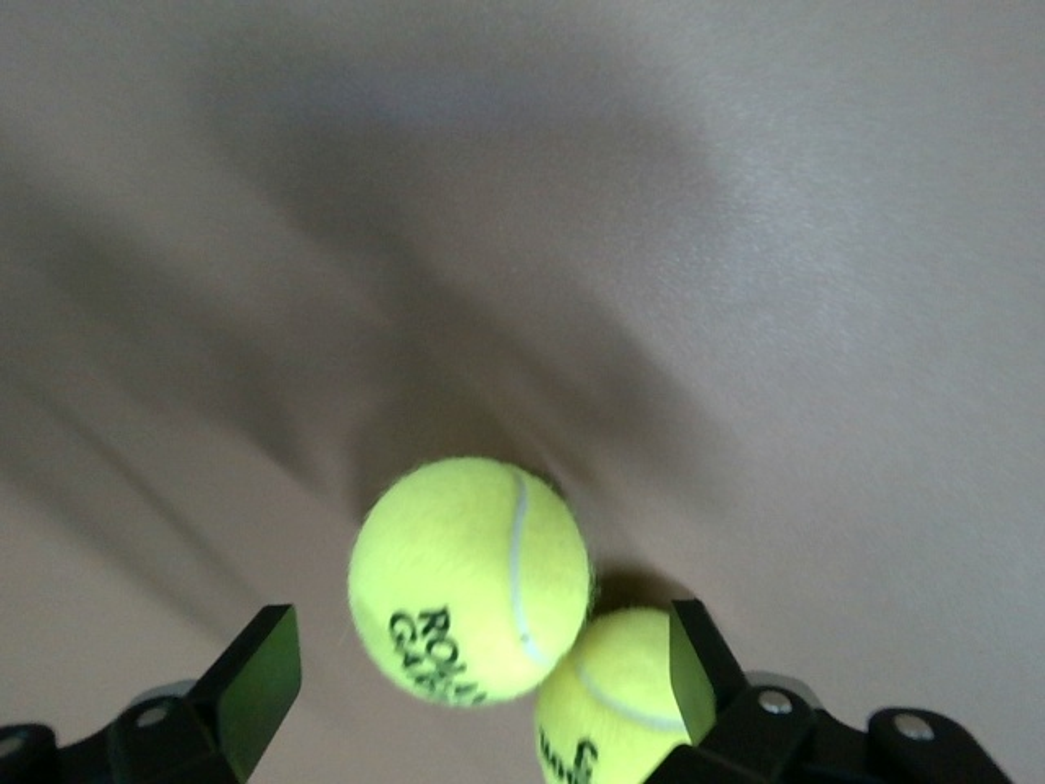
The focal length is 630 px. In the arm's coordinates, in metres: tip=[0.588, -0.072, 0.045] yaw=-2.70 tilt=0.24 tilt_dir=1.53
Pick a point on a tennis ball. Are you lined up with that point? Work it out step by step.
Tennis ball: pixel (472, 582)
Going straight down, the gripper lands at: (484, 624)
Offset right in the picture ≈ 0.000 m
Offset up in the picture ≈ 0.021 m
Picture right, in the arm's axes = (cos(yaw), sin(yaw)) = (cos(-2.70), sin(-2.70)) = (-0.904, -0.427)
Picture up, in the arm's axes = (-sin(yaw), cos(yaw)) = (0.427, -0.904)
Move = offset right * picture right + offset up * picture up = 0.000 * (-0.904, -0.427) + 0.021 * (0.427, -0.904) = (0.009, -0.019) m
Goal = tip + move = (0.588, -0.072) + (0.009, -0.019) = (0.597, -0.091) m
Length of the move = sqrt(0.009^2 + (-0.019)^2) = 0.021 m
Lined up (within 0.02 m)? 0.021 >= 0.02, so no
